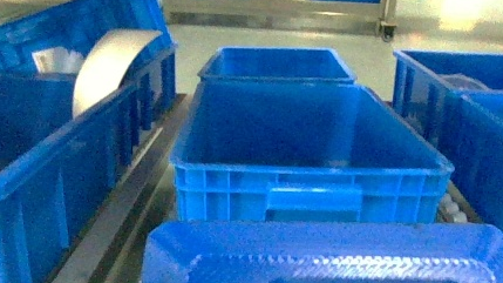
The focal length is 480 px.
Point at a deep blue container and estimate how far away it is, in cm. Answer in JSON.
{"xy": [345, 153], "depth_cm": 92.5}
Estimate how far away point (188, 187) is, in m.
0.507
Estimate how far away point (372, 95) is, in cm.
82.2
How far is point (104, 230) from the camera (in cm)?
64.3
